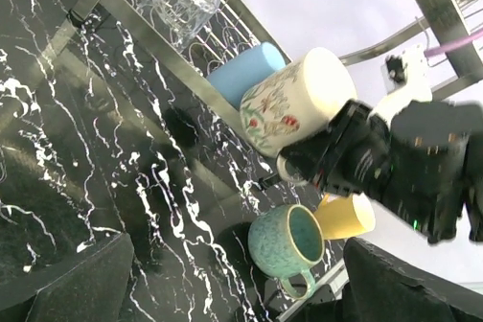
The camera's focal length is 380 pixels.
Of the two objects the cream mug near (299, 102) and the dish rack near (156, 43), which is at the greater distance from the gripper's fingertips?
The dish rack
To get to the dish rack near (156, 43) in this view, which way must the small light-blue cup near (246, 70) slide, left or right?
Left
